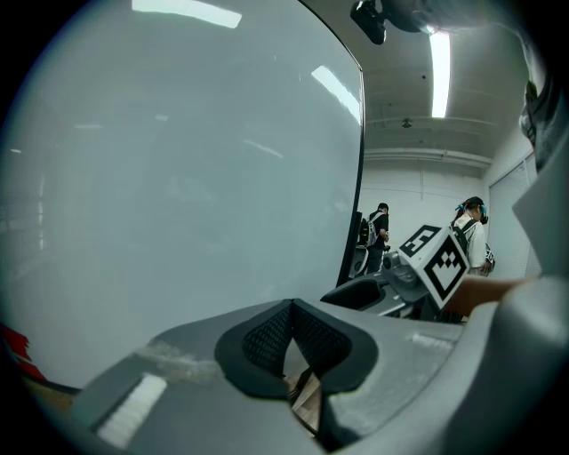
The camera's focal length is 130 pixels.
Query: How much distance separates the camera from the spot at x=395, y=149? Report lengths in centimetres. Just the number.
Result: 192.1
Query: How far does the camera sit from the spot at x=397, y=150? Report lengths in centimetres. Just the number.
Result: 189.4
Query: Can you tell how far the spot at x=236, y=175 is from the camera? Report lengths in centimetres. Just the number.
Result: 12.5
